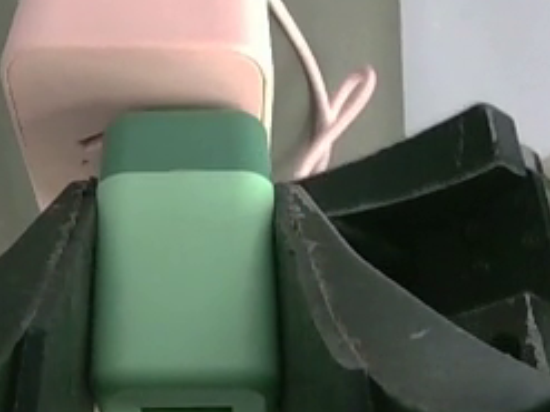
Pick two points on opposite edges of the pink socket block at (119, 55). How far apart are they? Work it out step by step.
True size ≈ 4.5 cm
Edge pixels: (6, 90), (265, 10)
Size in the image = √((265 − 6)² + (90 − 10)²) = 271 px
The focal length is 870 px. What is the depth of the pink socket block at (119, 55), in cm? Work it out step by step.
Depth = focal length × true size / size in the image = 870 × 4.5 / 271 = 14.4 cm
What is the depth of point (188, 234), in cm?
12.6
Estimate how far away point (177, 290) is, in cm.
12.1
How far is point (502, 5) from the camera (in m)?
0.698
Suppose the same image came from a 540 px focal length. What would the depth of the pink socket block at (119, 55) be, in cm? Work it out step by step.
Depth = focal length × true size / size in the image = 540 × 4.5 / 271 = 9.0 cm
